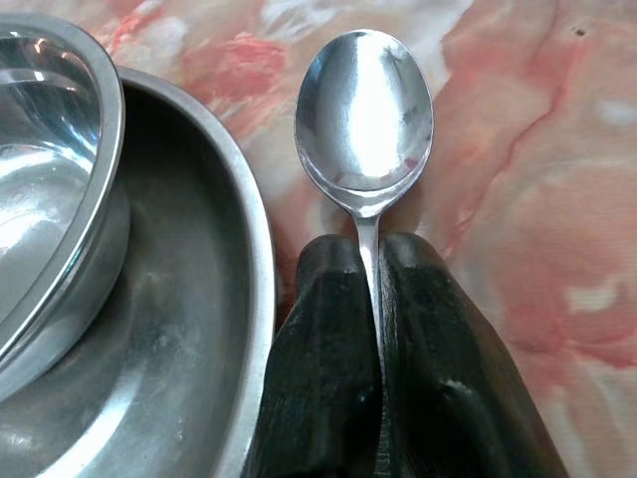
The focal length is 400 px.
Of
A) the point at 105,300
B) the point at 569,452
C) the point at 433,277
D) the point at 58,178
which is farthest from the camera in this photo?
the point at 58,178

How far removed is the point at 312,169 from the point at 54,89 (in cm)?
8.9

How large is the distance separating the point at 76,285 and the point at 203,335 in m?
0.036

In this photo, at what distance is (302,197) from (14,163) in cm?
10.7

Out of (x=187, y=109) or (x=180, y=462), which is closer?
(x=180, y=462)

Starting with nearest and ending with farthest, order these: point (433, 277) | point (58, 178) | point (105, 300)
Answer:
point (433, 277)
point (105, 300)
point (58, 178)

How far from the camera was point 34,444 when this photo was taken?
11.5 centimetres

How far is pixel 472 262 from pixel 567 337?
0.102ft

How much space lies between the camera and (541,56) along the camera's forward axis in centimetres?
15.2

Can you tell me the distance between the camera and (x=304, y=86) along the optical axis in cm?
12.8

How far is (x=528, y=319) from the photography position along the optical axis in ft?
0.364

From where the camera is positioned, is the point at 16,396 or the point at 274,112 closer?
the point at 16,396

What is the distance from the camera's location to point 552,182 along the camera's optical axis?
0.417 ft

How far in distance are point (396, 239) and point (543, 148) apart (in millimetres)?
75

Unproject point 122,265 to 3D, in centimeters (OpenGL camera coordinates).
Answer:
(-6.6, -1.0, -13.6)

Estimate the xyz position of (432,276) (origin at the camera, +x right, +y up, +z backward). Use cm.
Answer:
(2.0, -0.7, -7.2)

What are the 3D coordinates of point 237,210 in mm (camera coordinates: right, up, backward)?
(-21, 7, -106)

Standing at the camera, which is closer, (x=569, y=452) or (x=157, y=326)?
(x=569, y=452)

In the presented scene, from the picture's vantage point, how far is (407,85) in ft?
0.411

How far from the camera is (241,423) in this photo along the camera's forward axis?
77 millimetres

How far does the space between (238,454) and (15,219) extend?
130 millimetres

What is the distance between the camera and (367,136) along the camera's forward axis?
0.123 meters

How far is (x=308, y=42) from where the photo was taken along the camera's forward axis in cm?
18.1
